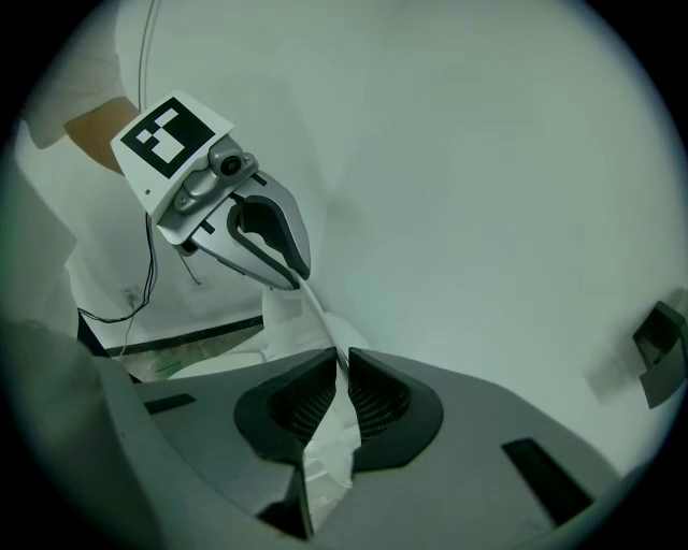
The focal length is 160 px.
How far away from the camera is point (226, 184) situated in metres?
0.111

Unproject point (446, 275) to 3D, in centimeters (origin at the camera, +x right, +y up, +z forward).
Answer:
(26.7, -0.8, 38.7)

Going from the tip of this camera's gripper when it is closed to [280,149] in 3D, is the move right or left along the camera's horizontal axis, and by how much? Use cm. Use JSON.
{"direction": "left", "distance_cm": 21.1}

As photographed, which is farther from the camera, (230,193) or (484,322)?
(484,322)

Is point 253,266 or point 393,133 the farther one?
point 393,133

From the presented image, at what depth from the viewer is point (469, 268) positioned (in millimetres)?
341

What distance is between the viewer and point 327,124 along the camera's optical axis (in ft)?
1.516

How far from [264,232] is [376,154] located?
44.2cm

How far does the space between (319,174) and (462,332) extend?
73.2cm

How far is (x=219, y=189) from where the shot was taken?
108 mm

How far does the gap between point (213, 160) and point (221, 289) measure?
73.9cm

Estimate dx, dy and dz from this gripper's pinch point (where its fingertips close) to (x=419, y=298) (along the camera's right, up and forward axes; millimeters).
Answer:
(226, -22, 344)

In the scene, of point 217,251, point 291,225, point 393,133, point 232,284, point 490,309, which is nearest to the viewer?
point 217,251

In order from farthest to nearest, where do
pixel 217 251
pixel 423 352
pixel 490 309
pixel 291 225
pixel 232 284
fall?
pixel 232 284, pixel 423 352, pixel 490 309, pixel 291 225, pixel 217 251

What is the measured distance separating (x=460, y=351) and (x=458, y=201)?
402 mm

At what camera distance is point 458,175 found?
0.311 m

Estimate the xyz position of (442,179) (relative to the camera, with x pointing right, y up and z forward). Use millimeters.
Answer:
(242, 231, 338)

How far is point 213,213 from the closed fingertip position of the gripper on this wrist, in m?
0.146

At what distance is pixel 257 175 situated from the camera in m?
0.132

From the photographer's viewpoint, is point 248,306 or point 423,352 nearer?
point 423,352

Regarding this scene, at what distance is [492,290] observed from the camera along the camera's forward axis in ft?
0.991

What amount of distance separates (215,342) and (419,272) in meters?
1.053

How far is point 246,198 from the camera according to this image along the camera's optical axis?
128 mm

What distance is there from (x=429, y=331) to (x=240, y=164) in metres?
0.553

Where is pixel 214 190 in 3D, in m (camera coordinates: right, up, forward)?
(-0.107, 0.068, 0.104)

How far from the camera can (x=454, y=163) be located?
308 millimetres

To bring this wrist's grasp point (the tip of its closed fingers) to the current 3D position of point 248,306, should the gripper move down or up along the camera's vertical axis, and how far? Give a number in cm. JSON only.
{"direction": "down", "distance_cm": 13.2}
